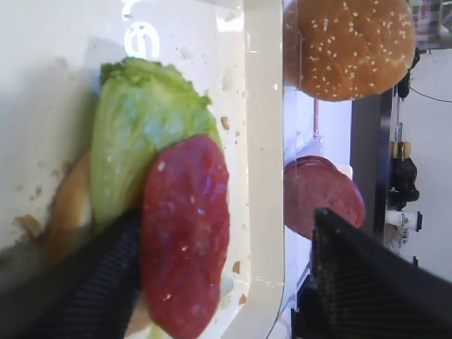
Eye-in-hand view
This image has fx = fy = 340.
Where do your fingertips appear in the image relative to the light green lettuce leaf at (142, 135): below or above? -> below
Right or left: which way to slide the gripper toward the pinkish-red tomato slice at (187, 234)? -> left
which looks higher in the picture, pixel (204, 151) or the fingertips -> pixel (204, 151)
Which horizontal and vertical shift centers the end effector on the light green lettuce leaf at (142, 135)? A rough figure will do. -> 0.03 metres to the left / 0.03 metres up
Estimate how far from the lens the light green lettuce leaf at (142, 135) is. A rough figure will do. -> 0.11 metres
